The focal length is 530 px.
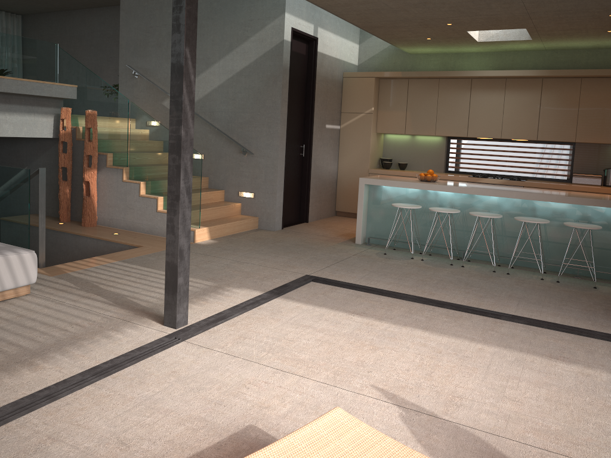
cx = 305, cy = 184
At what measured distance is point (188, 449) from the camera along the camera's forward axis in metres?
2.40

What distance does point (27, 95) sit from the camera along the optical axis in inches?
280

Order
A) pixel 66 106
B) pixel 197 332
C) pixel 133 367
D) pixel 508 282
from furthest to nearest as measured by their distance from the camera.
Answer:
pixel 66 106 → pixel 508 282 → pixel 197 332 → pixel 133 367

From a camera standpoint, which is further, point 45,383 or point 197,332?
point 197,332

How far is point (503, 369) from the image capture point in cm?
343

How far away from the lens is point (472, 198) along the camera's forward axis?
21.4 ft

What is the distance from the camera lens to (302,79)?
834 centimetres

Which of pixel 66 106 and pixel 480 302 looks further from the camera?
pixel 66 106

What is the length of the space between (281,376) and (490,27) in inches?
217

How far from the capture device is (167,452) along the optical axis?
7.78ft

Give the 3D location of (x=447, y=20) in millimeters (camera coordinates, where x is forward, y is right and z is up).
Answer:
(6609, 1784, 2059)

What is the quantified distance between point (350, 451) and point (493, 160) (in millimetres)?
7685

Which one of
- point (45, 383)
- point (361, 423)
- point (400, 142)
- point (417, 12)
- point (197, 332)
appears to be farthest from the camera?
point (400, 142)

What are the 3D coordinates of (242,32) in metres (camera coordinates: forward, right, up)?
(7.84, -0.94, 2.26)

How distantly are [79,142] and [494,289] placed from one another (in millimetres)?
5902

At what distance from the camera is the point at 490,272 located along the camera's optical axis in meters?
5.95

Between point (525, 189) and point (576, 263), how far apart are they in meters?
1.03

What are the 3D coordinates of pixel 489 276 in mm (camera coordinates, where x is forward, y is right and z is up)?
(5754, 2009, -1001)

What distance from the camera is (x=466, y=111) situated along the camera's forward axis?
855 centimetres

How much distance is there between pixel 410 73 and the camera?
8.73 meters

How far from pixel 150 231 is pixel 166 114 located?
7.89ft

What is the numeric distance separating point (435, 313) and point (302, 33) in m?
4.97

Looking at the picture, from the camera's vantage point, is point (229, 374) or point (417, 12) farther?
point (417, 12)
